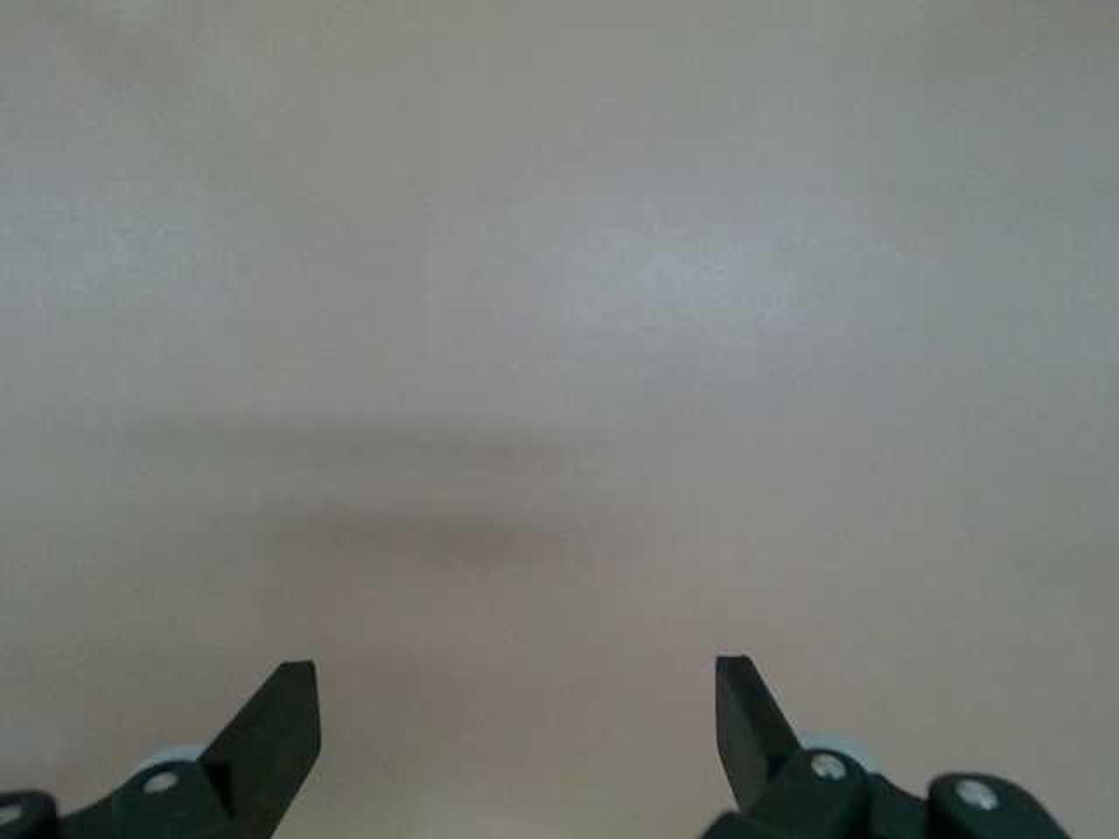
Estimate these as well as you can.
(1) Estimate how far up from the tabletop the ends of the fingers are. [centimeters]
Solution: About 46.7 cm
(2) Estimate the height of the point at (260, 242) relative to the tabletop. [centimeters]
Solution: About 0.0 cm
